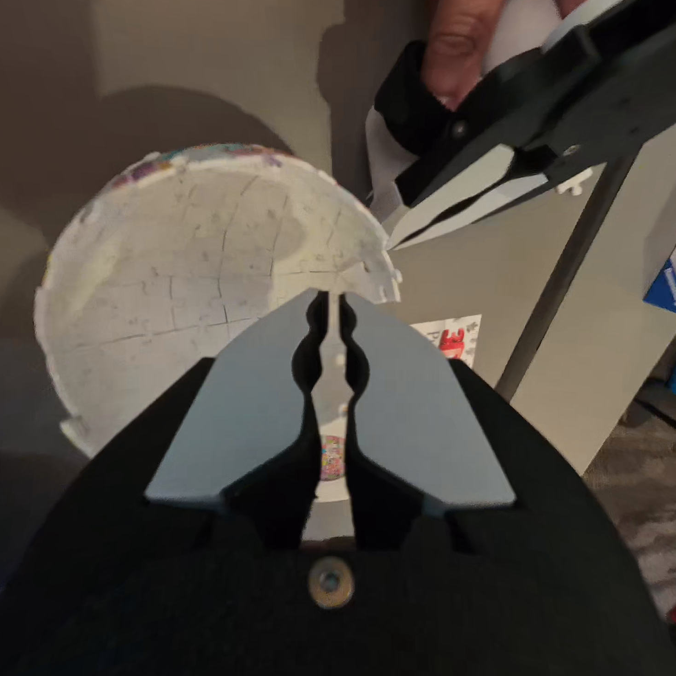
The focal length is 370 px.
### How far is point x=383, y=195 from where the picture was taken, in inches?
6.4 inches

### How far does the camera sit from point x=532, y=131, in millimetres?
122 millimetres

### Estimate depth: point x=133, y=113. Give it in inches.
6.3 inches

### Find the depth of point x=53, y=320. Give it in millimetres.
108 millimetres

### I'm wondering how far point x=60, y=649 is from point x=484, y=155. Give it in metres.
0.156 metres

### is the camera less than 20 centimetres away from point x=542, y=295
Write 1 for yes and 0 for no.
0

